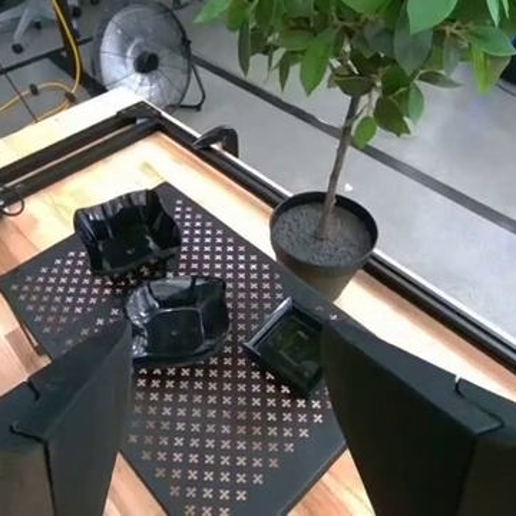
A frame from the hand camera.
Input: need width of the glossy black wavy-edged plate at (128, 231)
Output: It measures about 0.088 m.
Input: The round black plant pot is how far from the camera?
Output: Close to 0.510 m.
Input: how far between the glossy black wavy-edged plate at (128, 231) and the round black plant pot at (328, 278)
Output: ~0.224 m
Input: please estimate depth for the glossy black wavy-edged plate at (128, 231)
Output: 0.468 m or so.
